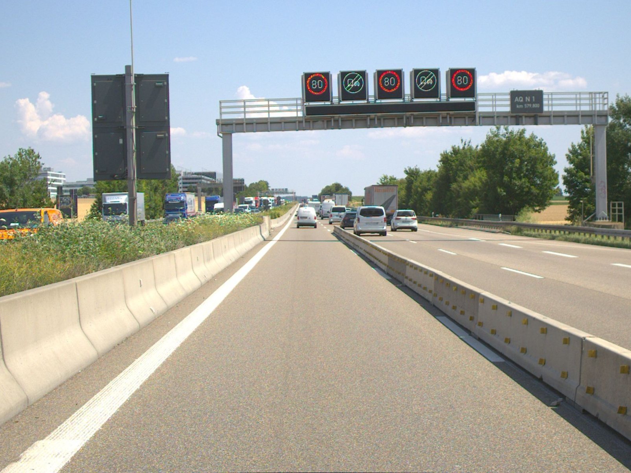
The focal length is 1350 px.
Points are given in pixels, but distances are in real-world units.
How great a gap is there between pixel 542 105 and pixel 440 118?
541 centimetres

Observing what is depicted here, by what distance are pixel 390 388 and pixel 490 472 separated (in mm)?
3881

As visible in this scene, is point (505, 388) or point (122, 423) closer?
point (122, 423)

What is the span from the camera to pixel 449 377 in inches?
498

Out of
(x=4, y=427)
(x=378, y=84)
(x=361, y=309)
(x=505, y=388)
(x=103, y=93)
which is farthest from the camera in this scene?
(x=378, y=84)

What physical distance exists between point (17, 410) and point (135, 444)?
1.23 m

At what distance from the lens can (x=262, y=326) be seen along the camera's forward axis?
18219 millimetres

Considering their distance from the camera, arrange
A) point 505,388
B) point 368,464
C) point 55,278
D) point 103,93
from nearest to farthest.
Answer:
point 368,464 < point 505,388 < point 55,278 < point 103,93

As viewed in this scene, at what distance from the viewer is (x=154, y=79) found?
31734mm

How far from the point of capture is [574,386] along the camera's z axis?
10916 mm

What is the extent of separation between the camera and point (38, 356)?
11260 mm

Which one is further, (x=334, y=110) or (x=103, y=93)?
(x=334, y=110)

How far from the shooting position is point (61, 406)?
10.7 m

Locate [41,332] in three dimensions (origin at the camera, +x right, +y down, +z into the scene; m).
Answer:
(-2.34, 0.81, 11.56)

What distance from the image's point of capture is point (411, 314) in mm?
20167

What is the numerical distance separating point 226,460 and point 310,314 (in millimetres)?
11843

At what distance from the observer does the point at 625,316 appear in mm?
20062

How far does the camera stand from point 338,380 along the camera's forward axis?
12.3 metres

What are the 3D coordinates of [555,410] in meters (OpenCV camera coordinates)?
(1.87, 1.35, 10.52)

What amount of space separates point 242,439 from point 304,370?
160 inches

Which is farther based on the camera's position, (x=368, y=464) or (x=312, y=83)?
(x=312, y=83)

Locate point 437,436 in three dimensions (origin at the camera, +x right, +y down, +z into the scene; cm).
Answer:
(84, 137, 933)

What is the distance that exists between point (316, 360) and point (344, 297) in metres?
10.4
